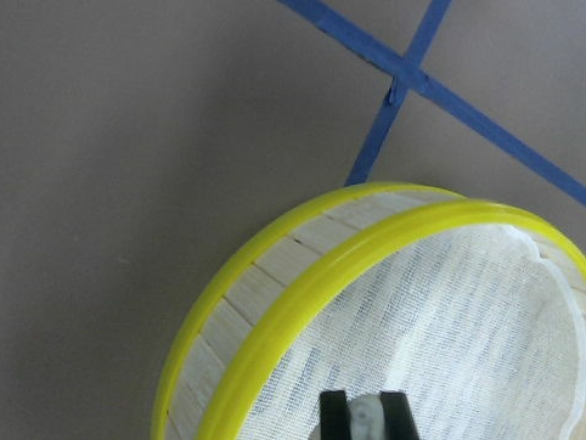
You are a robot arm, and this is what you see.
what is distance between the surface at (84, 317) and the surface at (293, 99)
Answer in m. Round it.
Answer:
0.12 m
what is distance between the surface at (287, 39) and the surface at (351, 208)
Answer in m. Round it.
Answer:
0.07 m
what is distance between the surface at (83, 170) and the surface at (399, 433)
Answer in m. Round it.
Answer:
0.14 m
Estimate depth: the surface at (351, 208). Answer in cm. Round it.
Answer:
23 cm
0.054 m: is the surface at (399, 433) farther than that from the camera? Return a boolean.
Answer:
true
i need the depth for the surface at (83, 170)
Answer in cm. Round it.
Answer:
21 cm
